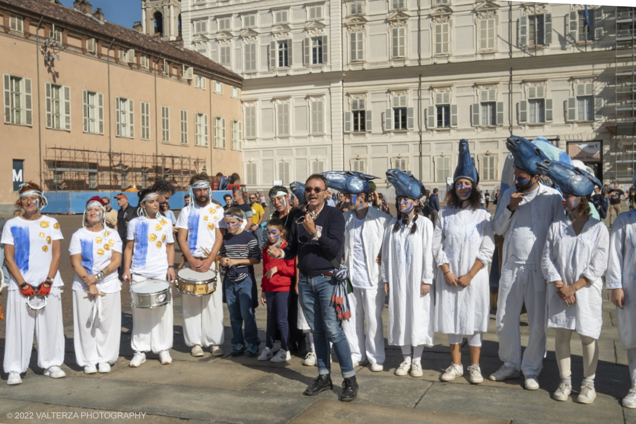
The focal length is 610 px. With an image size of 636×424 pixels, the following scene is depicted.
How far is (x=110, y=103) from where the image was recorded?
32.9 meters

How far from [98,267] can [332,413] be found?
9.68 ft

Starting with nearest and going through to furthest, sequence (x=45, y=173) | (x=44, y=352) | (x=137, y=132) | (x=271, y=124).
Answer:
(x=44, y=352), (x=45, y=173), (x=137, y=132), (x=271, y=124)

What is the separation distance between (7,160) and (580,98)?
31.5 meters

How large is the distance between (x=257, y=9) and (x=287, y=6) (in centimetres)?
226

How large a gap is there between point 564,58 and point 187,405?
122 feet

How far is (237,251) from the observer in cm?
671

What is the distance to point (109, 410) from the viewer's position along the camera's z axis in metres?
5.01

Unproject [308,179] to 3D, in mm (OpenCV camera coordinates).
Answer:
(-78, -270, 5160)

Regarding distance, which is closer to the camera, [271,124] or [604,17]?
[604,17]

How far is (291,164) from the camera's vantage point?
140 ft

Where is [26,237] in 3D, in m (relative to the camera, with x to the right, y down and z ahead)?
(-2.85, 0.25, 6.01)

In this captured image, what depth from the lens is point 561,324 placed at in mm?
5113

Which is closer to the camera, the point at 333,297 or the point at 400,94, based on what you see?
the point at 333,297

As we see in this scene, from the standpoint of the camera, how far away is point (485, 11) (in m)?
38.2

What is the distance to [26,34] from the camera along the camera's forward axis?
2814 cm

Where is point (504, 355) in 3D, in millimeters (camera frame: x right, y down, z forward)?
(1711, 1322, 5637)

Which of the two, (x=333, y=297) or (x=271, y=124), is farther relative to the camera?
(x=271, y=124)

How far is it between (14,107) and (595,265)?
28062mm

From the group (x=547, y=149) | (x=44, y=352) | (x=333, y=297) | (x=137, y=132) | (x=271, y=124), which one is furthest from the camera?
(x=271, y=124)

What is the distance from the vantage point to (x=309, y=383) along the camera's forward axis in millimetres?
5684

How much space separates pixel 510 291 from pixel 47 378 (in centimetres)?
453

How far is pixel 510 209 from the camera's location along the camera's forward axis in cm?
552
